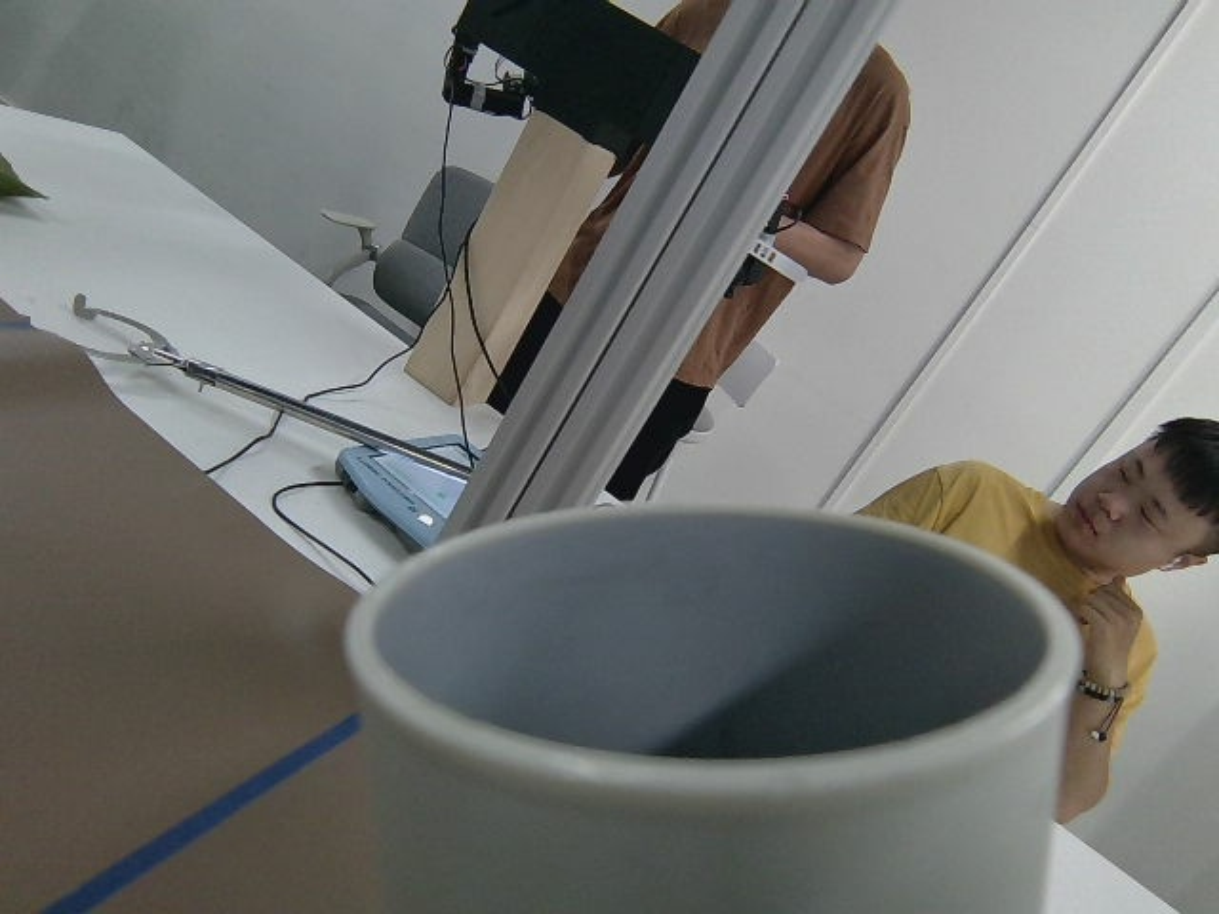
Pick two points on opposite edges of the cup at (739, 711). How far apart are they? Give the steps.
Physical span ≈ 7.2 cm
Edges: (362, 711), (1065, 711)
Apparent span = 1065 - 362 = 703 px
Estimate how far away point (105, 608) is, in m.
0.45
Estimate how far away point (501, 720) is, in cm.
13.3
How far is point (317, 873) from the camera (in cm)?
38.4
